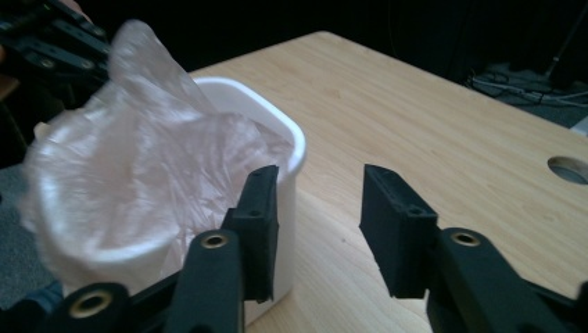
What's the depth of point (15, 244) in this frame?
=> Its depth is about 1050 mm.
What's the depth of point (258, 201) in this frame?
=> Its depth is about 77 mm.
What's the depth of point (103, 60) in this frame?
=> Its depth is about 234 mm.
What's the depth of point (357, 253) in this frame?
=> Its depth is about 287 mm.
What's the depth of point (386, 35) in this frame?
=> Its depth is about 1562 mm.
What's the depth of point (357, 21) in this frame?
=> Its depth is about 1518 mm.
what is distance of point (194, 282) to the camera
=> The depth is 53 mm.
